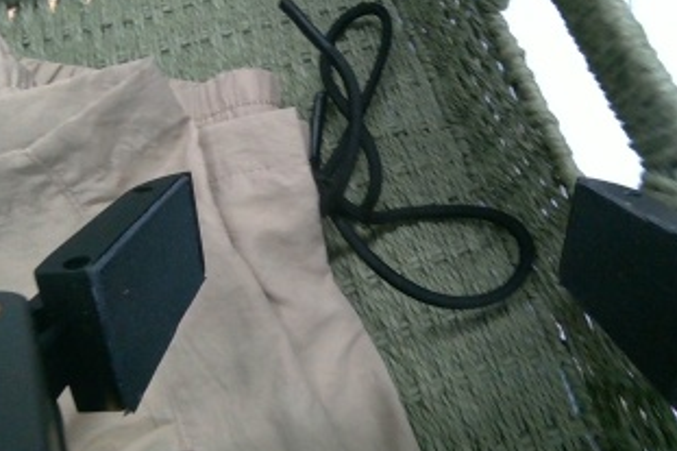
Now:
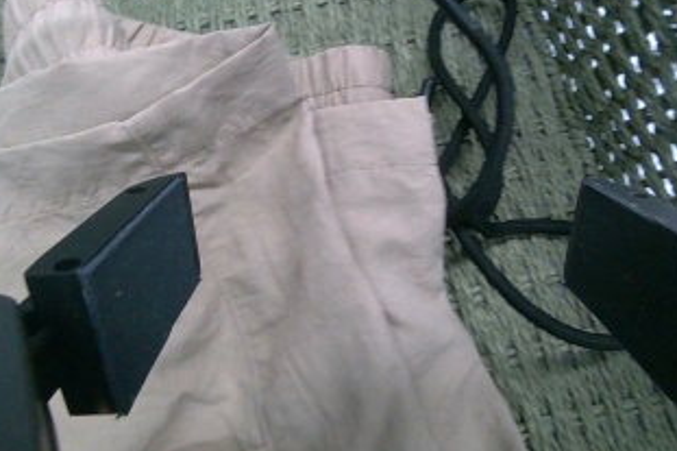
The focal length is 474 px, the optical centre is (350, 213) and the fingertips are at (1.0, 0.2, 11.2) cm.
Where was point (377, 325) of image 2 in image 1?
[257, 303]
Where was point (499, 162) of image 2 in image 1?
[376, 159]
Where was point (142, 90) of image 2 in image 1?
[41, 121]
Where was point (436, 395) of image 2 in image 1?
[321, 361]
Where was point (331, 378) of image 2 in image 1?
[223, 352]
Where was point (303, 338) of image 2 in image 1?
[196, 320]
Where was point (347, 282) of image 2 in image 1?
[228, 268]
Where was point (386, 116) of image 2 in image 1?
[262, 126]
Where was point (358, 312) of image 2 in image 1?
[239, 293]
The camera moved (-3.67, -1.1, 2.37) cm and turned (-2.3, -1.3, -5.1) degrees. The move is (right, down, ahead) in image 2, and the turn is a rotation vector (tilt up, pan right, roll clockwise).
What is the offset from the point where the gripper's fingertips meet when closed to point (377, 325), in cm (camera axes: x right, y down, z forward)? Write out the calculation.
Match in image 1: (257, 303)
Lens distortion: small
Without the rotation = (257, 303) rotated by (2.3, 1.3, 5.1) degrees = (262, 275)
Shift in x = 262 − 377 = -115 px
Pixels from centre = 262 − 350 = -88 px
Depth = (focal length × move right − pixels from centre × move ahead) / shift = (474 × (-3.67) − (-88) × 2.37) / (-115) = (-1739.58 − (-208.56)) / (-115) = -1531.02 / (-115) = 13.3 cm
Right of the camera = (x − centre x) × depth / focal length = (377 − 350) × 13.3 / 474 = 0.8 cm
Down from the camera = (y − centre y) × depth / focal length = (325 − 213) × 13.3 / 474 = 3.1 cm
From the fingertips = (right, down, depth) − fingertips = (0.8, 3.1, 13.3) − (1.0, 0.2, 11.2) = (-0.2, 2.9, 2.1) cm
Would the fingertips close on that exact spot? no
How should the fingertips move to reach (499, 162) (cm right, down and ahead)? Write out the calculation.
Match in image 1: (376, 159)
Lens distortion: small
Without the rotation = (376, 159) rotated by (2.3, 1.3, 5.1) degrees = (393, 143)
Shift in x = 393 − 499 = -106 px
Pixels from centre = 393 − 350 = 43 px
Depth = (focal length × move right − pixels from centre × move ahead) / shift = (474 × (-3.67) − 43 × 2.37) / (-106) = (-1739.58 − 101.91) / (-106) = -1841.49 / (-106) = 17.4 cm
Right of the camera = (x − centre x) × depth / focal length = (499 − 350) × 17.4 / 474 = 5.5 cm
Down from the camera = (y − centre y) × depth / focal length = (162 − 213) × 17.4 / 474 = -1.9 cm
From the fingertips = (right, down, depth) − fingertips = (5.5, -1.9, 17.4) − (1.0, 0.2, 11.2) = (4.5, -2.1, 6.2) cm
Would the fingertips close on that exact spot? no
